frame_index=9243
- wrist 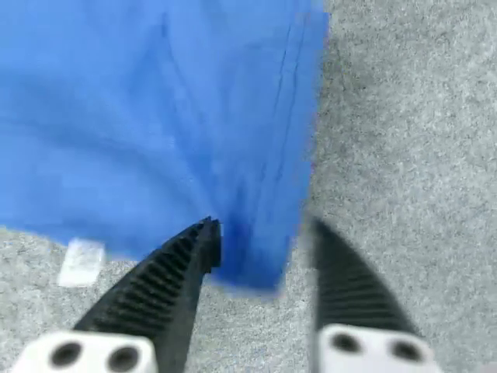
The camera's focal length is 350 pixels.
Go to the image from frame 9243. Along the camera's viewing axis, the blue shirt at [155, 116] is 223 millimetres out.
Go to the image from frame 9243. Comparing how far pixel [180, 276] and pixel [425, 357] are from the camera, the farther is pixel [180, 276].
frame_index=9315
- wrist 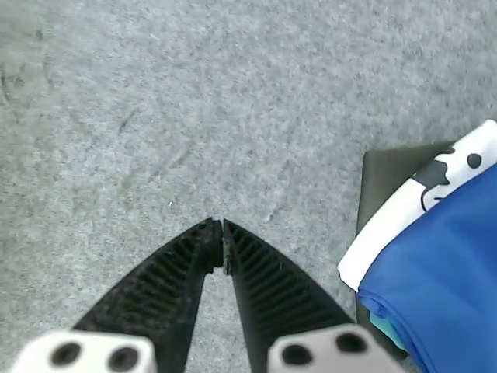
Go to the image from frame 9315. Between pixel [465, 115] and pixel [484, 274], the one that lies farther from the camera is pixel [465, 115].
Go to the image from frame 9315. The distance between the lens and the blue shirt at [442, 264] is 201 millimetres.
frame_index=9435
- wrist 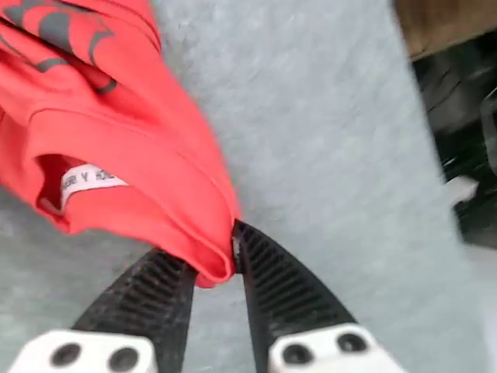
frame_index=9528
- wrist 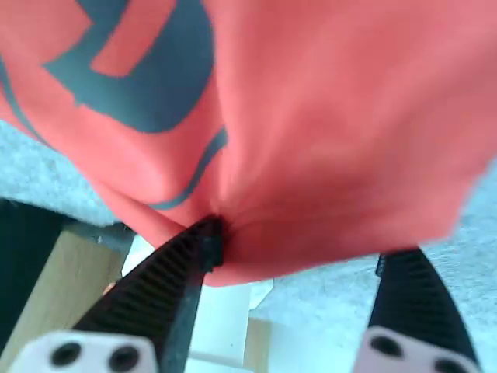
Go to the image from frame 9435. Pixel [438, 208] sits 385 millimetres from the camera.
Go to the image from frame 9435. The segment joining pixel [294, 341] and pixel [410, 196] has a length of 337 millimetres.
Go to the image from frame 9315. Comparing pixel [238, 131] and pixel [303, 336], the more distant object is pixel [238, 131].
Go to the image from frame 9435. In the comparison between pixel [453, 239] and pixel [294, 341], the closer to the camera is pixel [294, 341].
